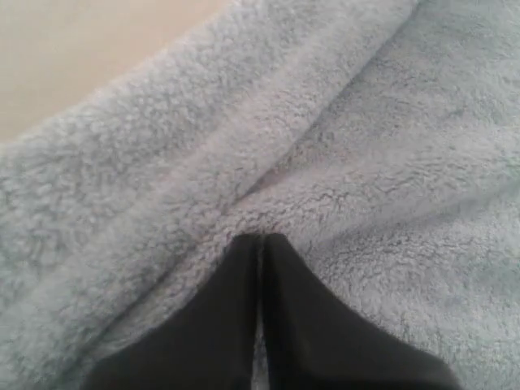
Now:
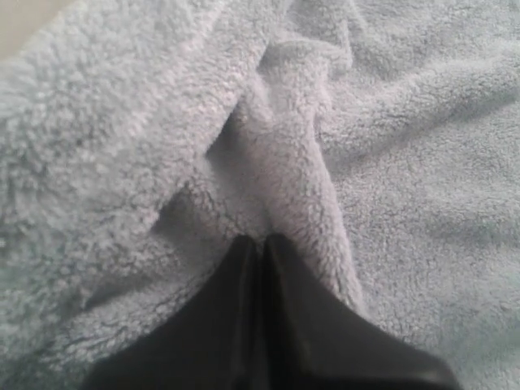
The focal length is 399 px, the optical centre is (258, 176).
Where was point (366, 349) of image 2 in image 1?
on the gripper
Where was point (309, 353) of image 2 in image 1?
on the gripper
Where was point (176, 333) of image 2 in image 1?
on the gripper
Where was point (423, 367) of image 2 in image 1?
on the gripper
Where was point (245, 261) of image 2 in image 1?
on the gripper
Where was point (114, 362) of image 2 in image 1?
on the gripper
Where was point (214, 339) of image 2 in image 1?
on the gripper
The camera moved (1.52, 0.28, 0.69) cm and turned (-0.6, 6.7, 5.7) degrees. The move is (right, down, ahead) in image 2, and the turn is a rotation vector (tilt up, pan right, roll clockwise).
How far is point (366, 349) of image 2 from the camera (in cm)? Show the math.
Same point in image 1: it moves with the camera, so can't triangulate
Depth ≈ 6.0 cm
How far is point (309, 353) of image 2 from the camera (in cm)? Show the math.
Same point in image 1: it moves with the camera, so can't triangulate
Depth ≈ 5.8 cm
